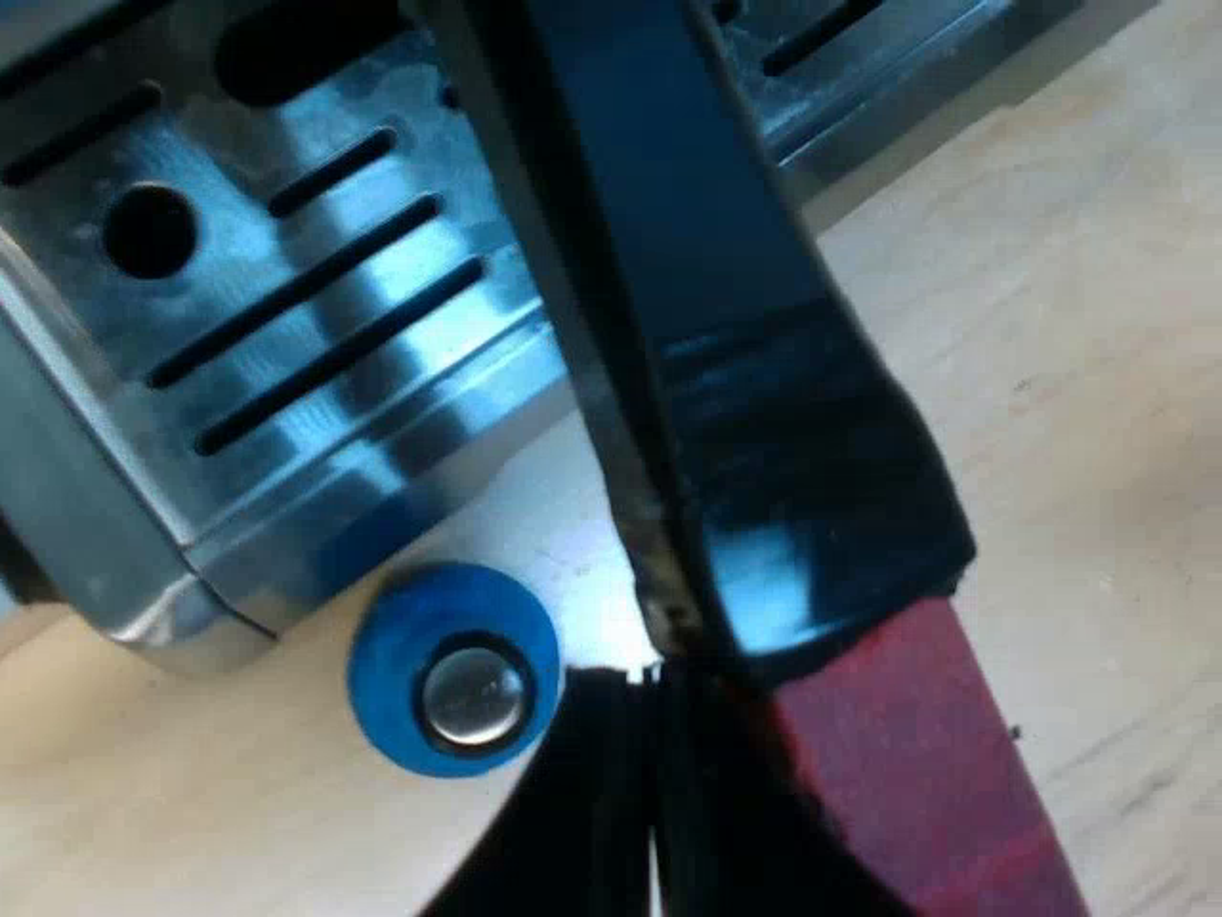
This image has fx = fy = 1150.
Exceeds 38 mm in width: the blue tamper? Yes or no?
Yes
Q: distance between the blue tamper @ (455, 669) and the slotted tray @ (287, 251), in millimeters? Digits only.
99
